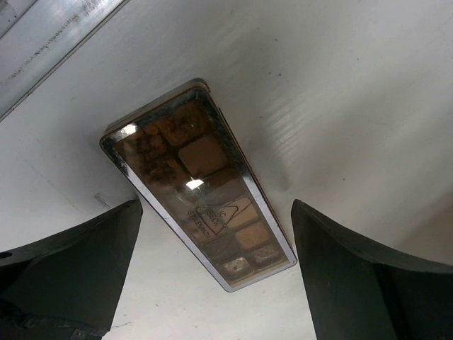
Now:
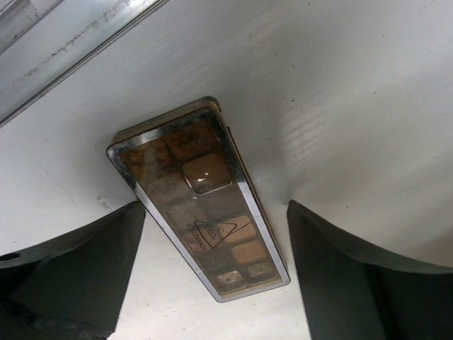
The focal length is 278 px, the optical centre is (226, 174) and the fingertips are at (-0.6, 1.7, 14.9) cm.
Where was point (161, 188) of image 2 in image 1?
[159, 177]
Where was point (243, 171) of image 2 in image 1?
[239, 150]
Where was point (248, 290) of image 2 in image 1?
[256, 276]
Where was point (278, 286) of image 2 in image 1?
[285, 268]
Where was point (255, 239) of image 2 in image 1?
[258, 221]
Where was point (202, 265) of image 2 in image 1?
[208, 255]
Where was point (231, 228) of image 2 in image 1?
[232, 211]
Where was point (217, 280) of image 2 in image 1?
[224, 269]
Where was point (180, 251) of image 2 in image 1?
[185, 242]
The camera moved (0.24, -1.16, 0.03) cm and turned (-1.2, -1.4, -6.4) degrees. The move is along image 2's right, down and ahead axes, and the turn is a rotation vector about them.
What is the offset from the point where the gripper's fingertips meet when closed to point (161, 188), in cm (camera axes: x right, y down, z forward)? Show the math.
Match in image 1: (159, 177)
Lens distortion: small
With the camera's turn undone = (159, 177) rotated by (1.2, 1.4, 6.4) degrees = (167, 164)
Disparity in y = 164 - 188 = -24 px
Pixels from centre = 164 - 174 = -10 px
Depth = (focal length * move down - pixels from centre * move ahead) / disparity = (278 * (-1.16) - (-10) * 0.03) / (-24) = (-322.48 - (-0.3)) / (-24) = -322.18 / (-24) = 13.4 cm
Right of the camera = (x - centre x) * depth / focal length = (161 - 226) * 13.4 / 278 = -3.1 cm
Down from the camera = (y - centre y) * depth / focal length = (188 - 174) * 13.4 / 278 = 0.7 cm
From the fingertips = (right, down, depth) - fingertips = (-3.1, 0.7, 13.4) - (-0.6, 1.7, 14.9) = (-2.5, -1.0, -1.5) cm
Between the fingers? maybe
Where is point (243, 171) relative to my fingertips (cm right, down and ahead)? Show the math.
Match in image 1: (239, 150)
Lens distortion: small
With the camera's turn undone = (239, 150) rotated by (1.2, 1.4, 6.4) degrees = (249, 146)
Disparity in y = 146 - 171 = -25 px
Pixels from centre = 146 - 174 = -28 px
Depth = (focal length * move down - pixels from centre * move ahead) / disparity = (278 * (-1.16) - (-28) * 0.03) / (-25) = (-322.48 - (-0.84)) / (-25) = -321.64 / (-25) = 12.9 cm
Right of the camera = (x - centre x) * depth / focal length = (243 - 226) * 12.9 / 278 = 0.8 cm
Down from the camera = (y - centre y) * depth / focal length = (171 - 174) * 12.9 / 278 = -0.1 cm
From the fingertips = (right, down, depth) - fingertips = (0.8, -0.1, 12.9) - (-0.6, 1.7, 14.9) = (1.4, -1.8, -2.0) cm
Between the fingers? no
